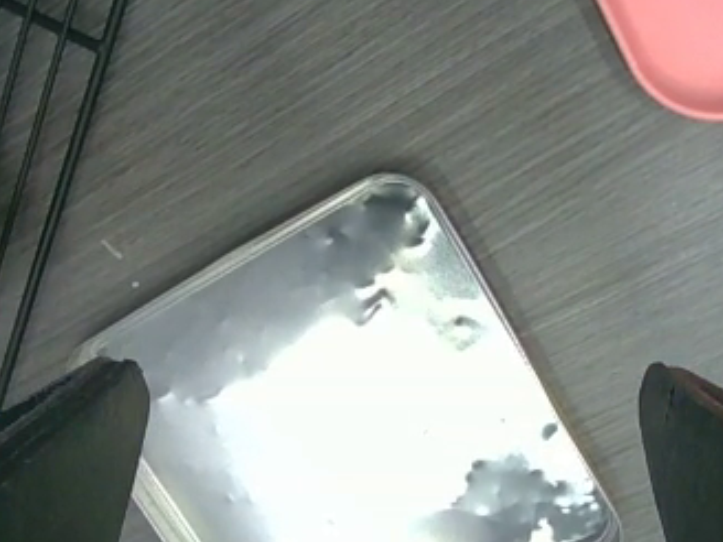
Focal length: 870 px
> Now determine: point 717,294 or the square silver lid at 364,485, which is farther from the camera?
The square silver lid at 364,485
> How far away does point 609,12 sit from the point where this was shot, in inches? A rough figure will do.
11 in
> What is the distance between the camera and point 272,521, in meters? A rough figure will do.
0.39 m
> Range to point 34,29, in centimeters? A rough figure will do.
35 cm
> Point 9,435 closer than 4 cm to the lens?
No
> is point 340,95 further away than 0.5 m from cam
No
